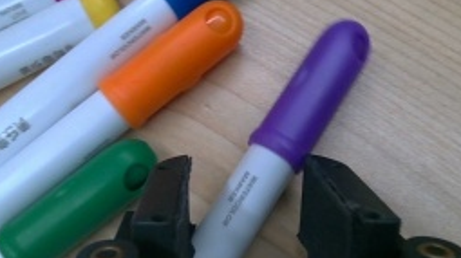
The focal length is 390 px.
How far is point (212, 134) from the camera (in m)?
0.122
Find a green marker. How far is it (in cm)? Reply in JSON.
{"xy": [69, 208], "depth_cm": 10.3}
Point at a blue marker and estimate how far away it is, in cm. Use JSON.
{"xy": [102, 51], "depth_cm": 11.6}
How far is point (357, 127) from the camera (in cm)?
12.0
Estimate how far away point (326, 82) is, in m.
0.109
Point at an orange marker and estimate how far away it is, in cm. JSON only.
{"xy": [102, 114], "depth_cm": 11.1}
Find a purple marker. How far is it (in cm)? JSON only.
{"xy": [282, 145], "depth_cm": 10.8}
